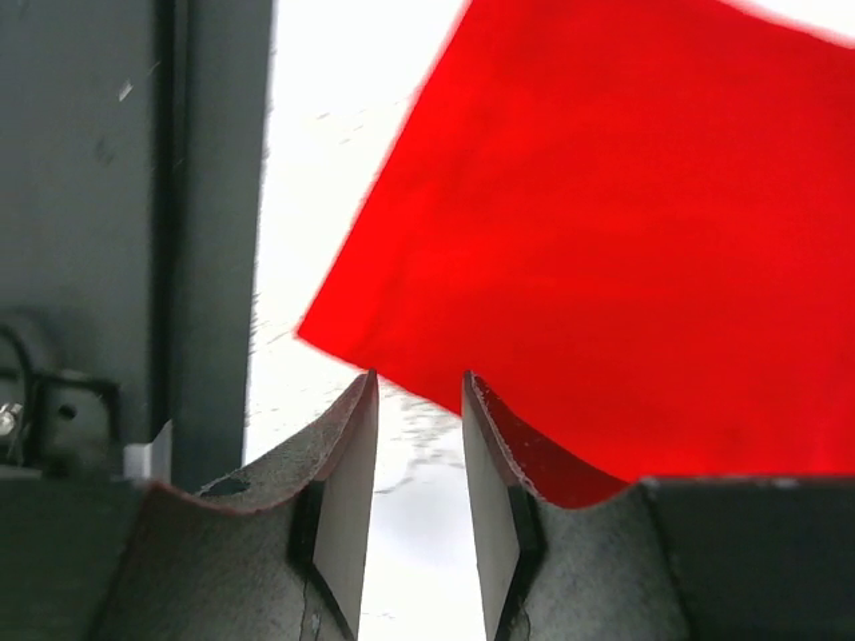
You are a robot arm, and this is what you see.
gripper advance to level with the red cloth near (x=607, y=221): 64mm.
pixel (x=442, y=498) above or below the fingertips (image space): Below.
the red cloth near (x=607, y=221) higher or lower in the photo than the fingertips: Higher.
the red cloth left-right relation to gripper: Right.
